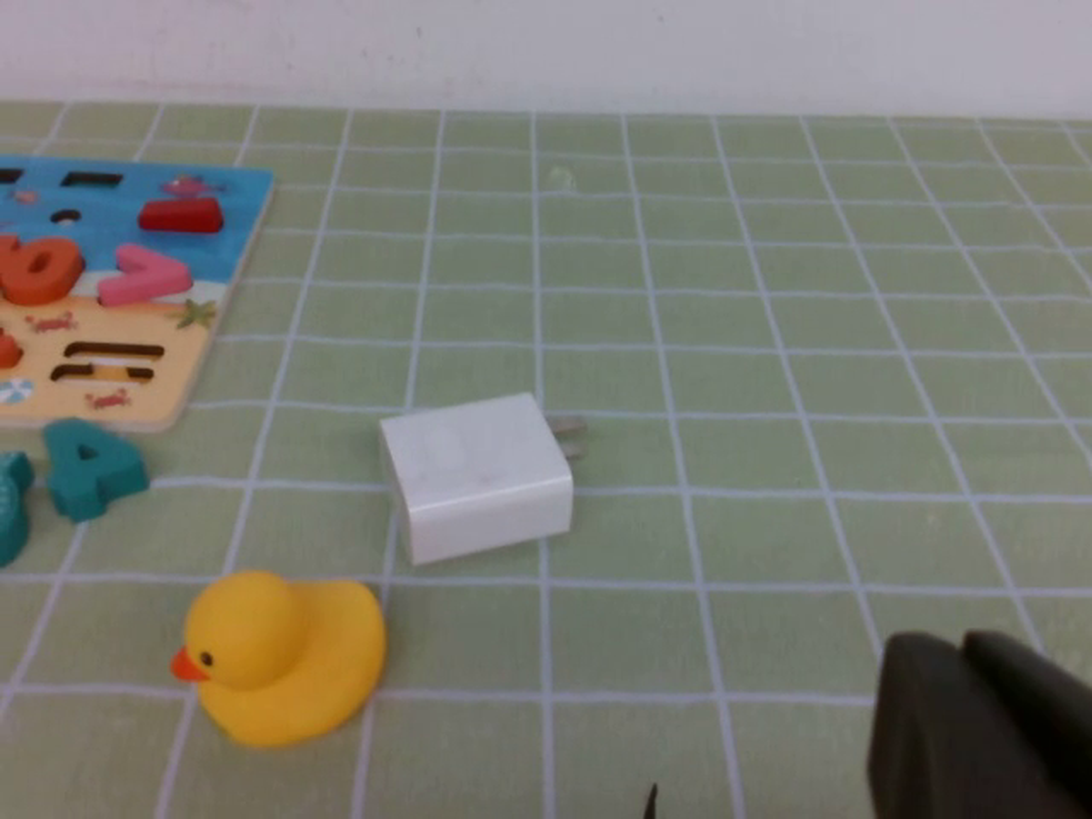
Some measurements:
Q1. What width must the gripper clear to close on the white charger in mm?
A1. about 51 mm

Q2. I'm wondering whether the yellow duck is less wide than 90 mm.
A2. yes

